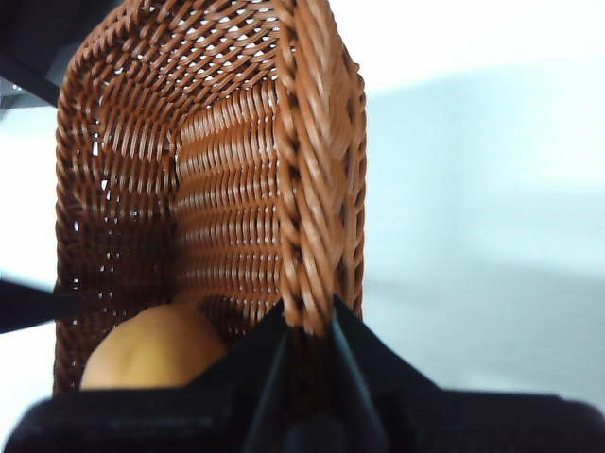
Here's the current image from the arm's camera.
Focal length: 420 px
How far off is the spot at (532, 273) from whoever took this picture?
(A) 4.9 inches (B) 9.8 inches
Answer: B
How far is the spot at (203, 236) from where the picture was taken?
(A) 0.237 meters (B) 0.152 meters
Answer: A
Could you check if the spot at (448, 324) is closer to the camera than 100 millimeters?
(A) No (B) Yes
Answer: A
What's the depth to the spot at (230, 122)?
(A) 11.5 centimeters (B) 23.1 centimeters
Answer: B
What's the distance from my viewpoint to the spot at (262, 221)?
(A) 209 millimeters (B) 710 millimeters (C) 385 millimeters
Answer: A
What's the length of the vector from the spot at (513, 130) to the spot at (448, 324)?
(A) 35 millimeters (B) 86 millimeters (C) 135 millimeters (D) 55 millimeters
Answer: C
